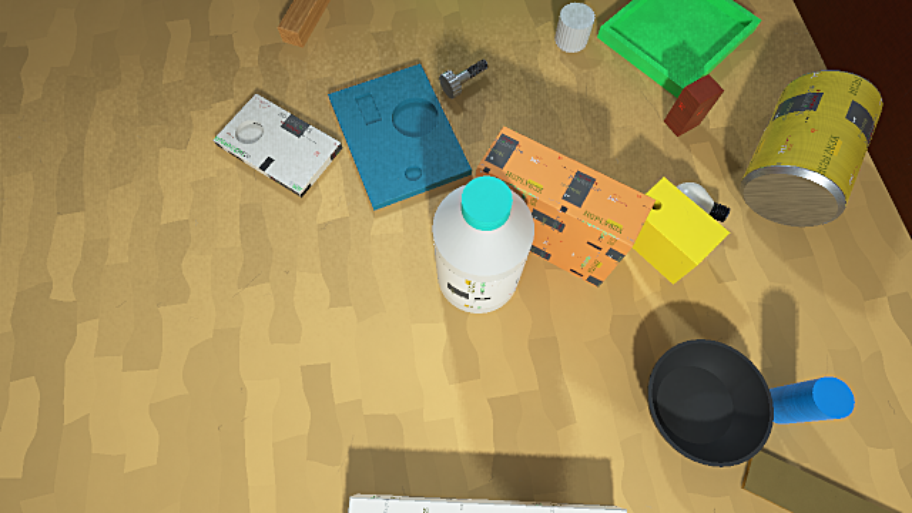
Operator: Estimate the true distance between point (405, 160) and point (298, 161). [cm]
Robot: ~9.3 cm.
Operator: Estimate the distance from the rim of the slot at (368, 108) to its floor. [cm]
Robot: ~0.3 cm.
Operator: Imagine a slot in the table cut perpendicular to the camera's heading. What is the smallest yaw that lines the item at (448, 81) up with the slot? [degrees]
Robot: ~36°.
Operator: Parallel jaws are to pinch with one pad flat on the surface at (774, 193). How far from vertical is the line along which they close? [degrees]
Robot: ~90°.
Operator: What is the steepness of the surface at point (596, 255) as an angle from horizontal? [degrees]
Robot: ~90°.
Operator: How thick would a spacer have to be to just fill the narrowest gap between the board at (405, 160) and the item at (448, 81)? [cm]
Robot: ~0.9 cm.
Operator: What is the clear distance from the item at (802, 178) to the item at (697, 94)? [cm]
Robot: ~4.6 cm.
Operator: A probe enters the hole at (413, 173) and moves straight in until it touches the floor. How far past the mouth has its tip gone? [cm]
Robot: ~0.3 cm.
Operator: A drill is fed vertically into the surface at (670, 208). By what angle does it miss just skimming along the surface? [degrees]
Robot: ~90°.
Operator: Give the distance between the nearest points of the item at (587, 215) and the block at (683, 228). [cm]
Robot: ~1.0 cm.
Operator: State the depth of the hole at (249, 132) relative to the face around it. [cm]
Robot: ~0.6 cm.
